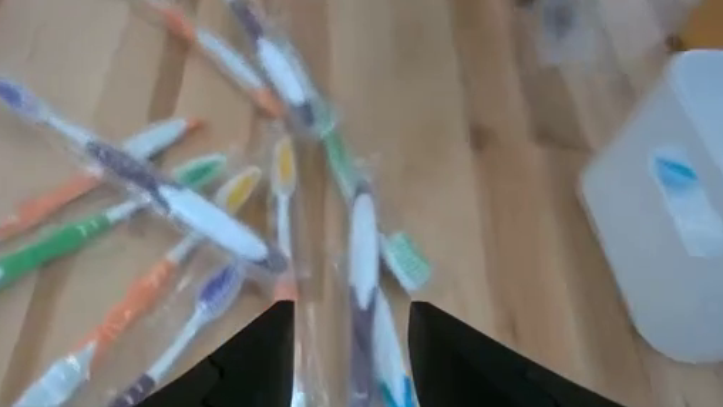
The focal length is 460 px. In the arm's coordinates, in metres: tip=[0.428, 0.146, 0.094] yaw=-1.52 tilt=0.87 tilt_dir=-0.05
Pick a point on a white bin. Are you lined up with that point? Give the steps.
White bin: pixel (673, 181)
Where the gripper would land if lowered straight down: (305, 399)
Offset right in the picture ≈ 0.164 m
Offset up in the picture ≈ 0.090 m
Picture right, in the arm's axes = (cos(yaw), sin(yaw)) = (cos(-1.52), sin(-1.52)) = (0.051, -0.999)
Picture up, in the arm's axes = (-sin(yaw), cos(yaw)) = (0.999, 0.051)
Move = offset right · picture right + offset up · picture up = 0.164 · (0.051, -0.999) + 0.090 · (0.999, 0.051) = (0.098, -0.159) m
New position = tip + move = (0.428, 0.146) + (0.098, -0.159) = (0.526, -0.013) m
Length of the move = √(0.098² + (-0.159)²) = 0.187 m
Lined up (within 0.02 m)? 0.187 ≥ 0.02, so no
